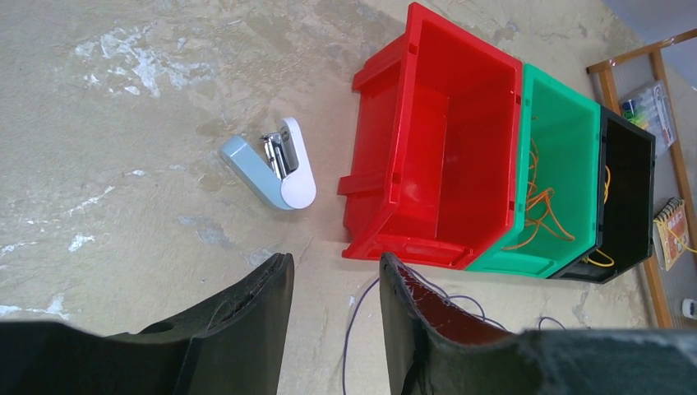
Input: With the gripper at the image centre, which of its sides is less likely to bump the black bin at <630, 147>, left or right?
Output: left
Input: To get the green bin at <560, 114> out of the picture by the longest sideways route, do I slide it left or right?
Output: left
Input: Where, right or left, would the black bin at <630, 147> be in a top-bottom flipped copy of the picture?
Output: right
